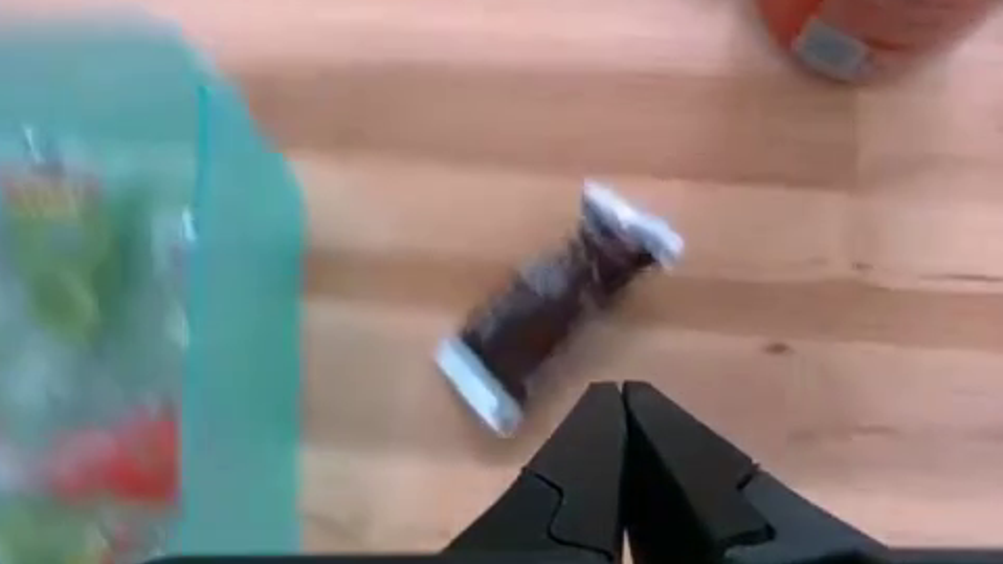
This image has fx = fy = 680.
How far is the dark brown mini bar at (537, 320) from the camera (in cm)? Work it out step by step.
Real size: about 7.7 cm
Opposite edges: (463, 400), (642, 209)
Size in the image = sqrt((642 - 463)^2 + (400 - 209)^2) = 262 px
Distance = focal length * real size / size in the image = 680 * 7.7 / 262 = 20.0 cm
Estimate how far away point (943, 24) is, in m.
0.164
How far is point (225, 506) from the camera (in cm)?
20.0
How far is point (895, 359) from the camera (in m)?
0.198
